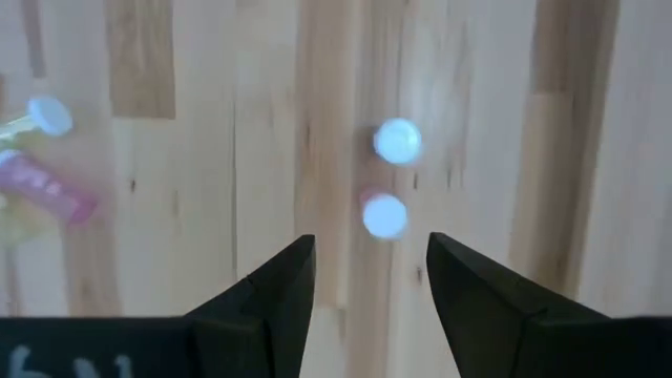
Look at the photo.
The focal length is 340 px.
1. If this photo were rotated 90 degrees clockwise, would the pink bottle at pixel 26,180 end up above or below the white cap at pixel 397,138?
above
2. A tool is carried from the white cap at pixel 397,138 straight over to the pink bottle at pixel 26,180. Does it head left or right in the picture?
left
